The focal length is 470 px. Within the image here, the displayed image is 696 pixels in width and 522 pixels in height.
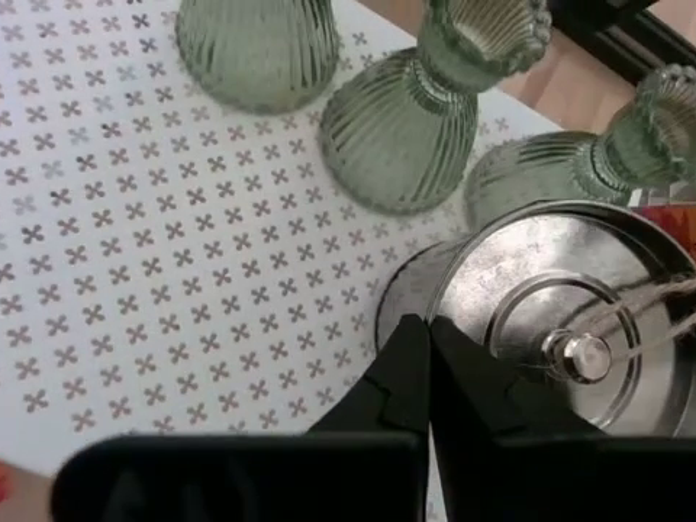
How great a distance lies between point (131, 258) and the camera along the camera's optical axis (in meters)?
0.18

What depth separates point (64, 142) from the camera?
0.605 feet

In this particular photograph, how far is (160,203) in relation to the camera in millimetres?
187

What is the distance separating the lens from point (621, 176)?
0.521 feet

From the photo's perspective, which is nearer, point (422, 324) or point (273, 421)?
point (422, 324)

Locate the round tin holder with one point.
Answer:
(579, 337)

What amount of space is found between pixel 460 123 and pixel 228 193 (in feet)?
0.31

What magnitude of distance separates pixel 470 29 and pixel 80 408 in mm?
174

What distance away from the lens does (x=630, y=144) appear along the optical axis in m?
0.15

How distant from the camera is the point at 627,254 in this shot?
0.13m

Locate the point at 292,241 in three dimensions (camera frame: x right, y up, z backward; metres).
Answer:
(-0.022, 0.008, -0.195)

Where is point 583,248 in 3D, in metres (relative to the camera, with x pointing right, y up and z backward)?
(0.069, 0.004, -0.132)

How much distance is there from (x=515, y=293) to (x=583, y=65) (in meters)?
0.42

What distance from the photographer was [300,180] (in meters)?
0.20

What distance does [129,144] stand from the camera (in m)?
0.19

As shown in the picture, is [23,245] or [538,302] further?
[23,245]

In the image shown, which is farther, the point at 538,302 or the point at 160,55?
the point at 160,55

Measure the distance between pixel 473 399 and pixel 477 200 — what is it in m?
0.16
